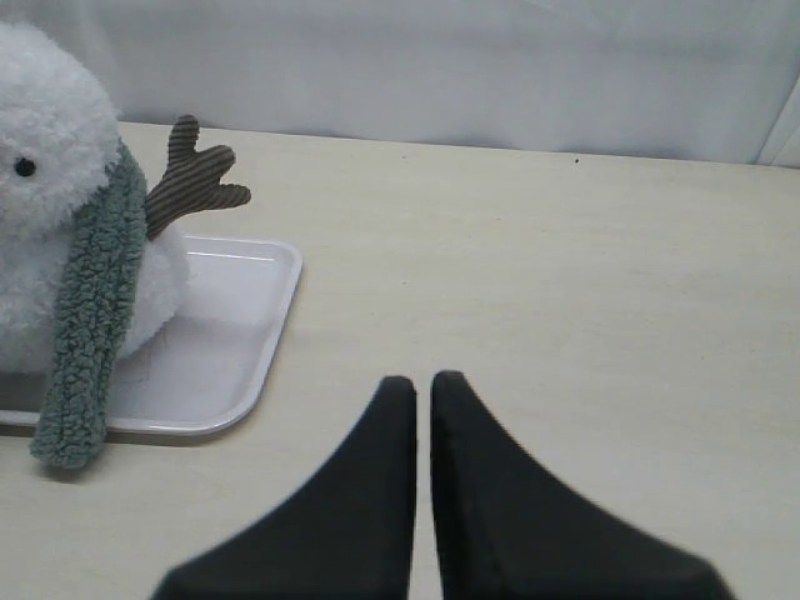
Operator: Suppose the image is mirrored across its vertical midline. Is the snowman then left or right of centre?
A. left
B. right
Robot: B
Operator: Does the left side of the frame lie nearer to the snowman than the right side does?
A. yes
B. no
Robot: A
